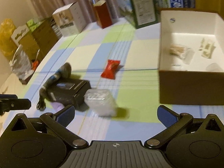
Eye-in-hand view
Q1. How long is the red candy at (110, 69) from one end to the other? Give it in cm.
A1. 6.5 centimeters

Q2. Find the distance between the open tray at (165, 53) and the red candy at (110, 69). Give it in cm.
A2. 19.3 centimeters

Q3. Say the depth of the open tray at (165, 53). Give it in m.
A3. 0.402 meters

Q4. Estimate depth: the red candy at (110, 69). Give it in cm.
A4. 39.4 centimeters

